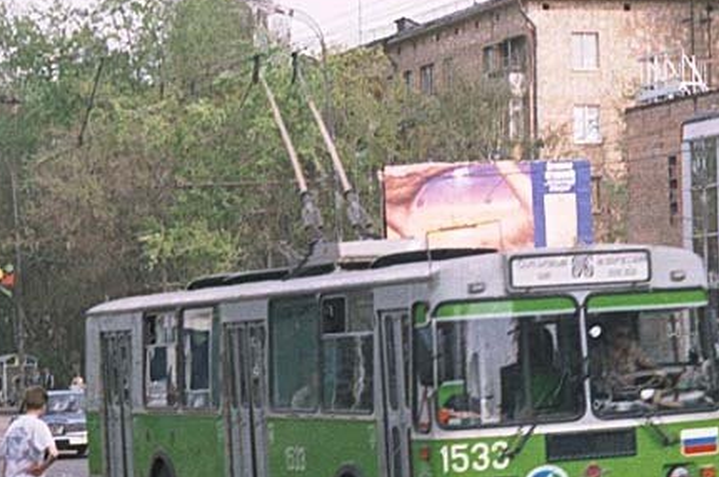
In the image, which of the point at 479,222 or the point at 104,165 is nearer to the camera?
the point at 479,222

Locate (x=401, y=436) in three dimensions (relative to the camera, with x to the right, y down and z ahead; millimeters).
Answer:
(302, 1434, 17090)

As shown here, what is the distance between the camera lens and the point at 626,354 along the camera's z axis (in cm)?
1710

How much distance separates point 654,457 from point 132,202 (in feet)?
203

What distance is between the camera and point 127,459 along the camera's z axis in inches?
950

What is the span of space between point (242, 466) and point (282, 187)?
178 ft

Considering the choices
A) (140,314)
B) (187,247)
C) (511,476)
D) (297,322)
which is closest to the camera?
(511,476)

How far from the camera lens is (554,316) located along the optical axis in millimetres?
16884

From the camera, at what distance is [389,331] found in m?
17.5

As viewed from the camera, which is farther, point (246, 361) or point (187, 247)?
point (187, 247)

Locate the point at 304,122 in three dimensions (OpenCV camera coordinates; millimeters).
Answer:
(-1722, -3634, 74361)

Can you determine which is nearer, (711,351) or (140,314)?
(711,351)

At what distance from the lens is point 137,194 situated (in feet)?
255

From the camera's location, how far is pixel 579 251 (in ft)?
56.1

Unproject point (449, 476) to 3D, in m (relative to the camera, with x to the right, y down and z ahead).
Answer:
(0.63, 1.66, 16.40)

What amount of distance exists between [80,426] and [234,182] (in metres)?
28.6

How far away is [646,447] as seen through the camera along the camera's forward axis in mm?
16949

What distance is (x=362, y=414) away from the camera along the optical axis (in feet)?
58.5

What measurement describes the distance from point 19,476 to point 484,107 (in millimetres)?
60833

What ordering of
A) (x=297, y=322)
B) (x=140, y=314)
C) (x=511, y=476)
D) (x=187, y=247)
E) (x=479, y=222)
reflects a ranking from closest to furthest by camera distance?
(x=511, y=476), (x=297, y=322), (x=140, y=314), (x=479, y=222), (x=187, y=247)

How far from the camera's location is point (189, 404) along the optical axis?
22.1m

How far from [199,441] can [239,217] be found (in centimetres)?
5373

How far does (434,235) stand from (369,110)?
14781mm
